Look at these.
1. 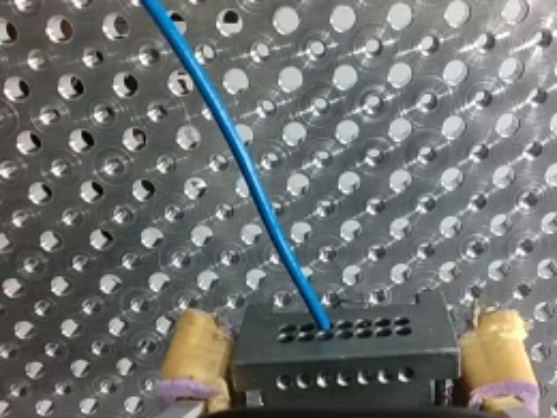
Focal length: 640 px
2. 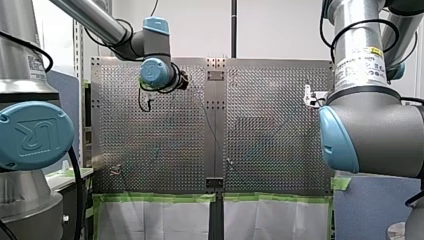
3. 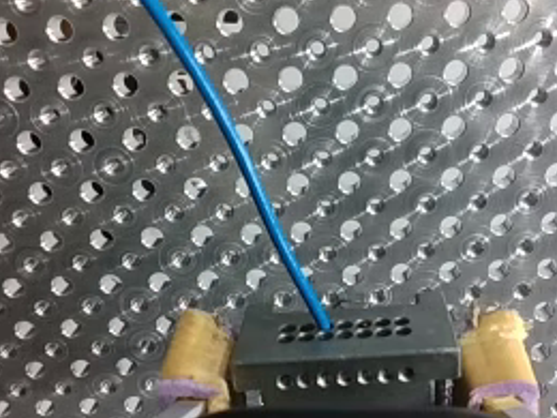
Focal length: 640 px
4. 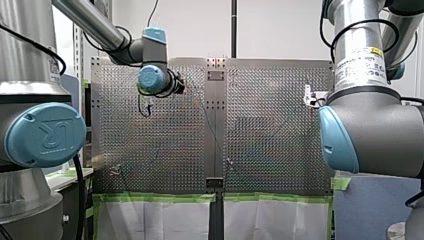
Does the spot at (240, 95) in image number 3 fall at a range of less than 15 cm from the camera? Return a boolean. False
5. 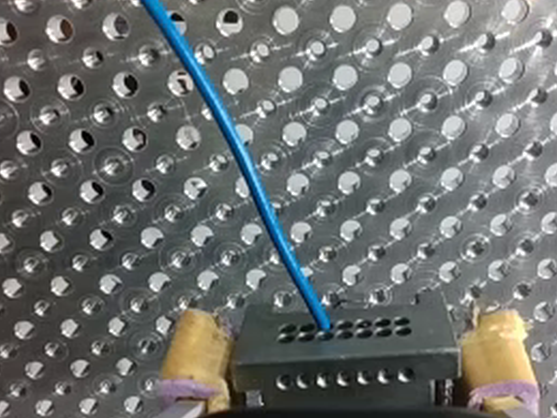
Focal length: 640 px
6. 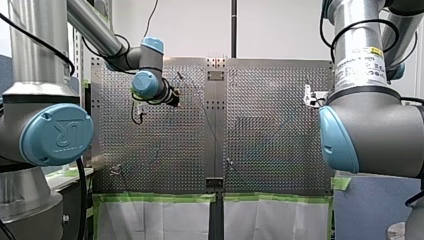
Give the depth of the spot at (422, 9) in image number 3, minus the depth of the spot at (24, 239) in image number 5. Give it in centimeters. -3.8 cm.
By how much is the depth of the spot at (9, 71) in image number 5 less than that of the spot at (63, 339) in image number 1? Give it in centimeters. 4.0 cm.
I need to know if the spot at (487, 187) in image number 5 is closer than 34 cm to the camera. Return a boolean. True
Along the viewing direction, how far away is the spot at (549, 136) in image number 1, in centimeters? 25.3 cm.
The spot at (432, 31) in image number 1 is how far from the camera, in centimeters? 24.0 cm.
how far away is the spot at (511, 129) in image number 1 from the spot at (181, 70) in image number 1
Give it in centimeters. 13.1 cm.
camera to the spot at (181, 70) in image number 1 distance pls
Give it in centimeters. 25.1 cm.
